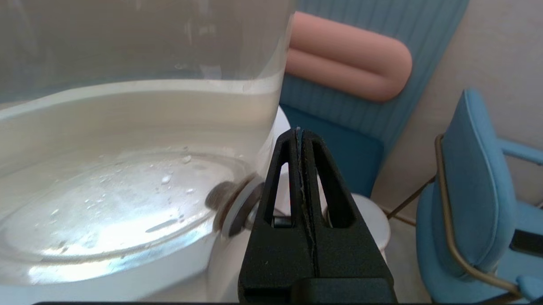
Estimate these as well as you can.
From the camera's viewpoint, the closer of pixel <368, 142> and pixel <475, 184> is pixel <475, 184>.
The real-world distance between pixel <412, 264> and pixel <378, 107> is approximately 64.9cm.
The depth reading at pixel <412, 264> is 111.9cm.
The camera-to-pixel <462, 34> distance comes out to 73.8cm.
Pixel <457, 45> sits 75.8cm from the camera.
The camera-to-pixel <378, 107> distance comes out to 91.4cm.
